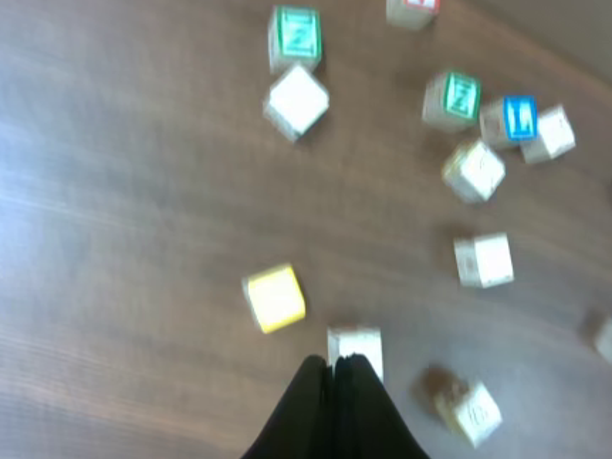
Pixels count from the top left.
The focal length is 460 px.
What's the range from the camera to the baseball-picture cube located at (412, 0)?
Maybe 33.0 cm.
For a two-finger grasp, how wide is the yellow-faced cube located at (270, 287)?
My estimate is 3.0 cm.
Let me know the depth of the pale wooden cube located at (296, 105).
The depth is 29.7 cm.
